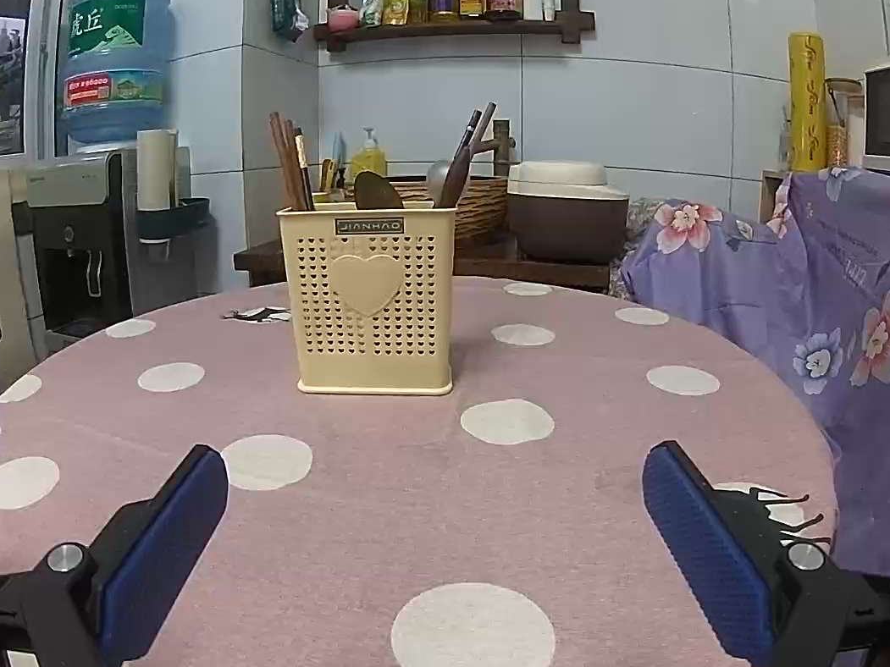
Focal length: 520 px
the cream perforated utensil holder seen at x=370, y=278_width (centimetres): 13.2
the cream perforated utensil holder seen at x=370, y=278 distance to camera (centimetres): 41.0
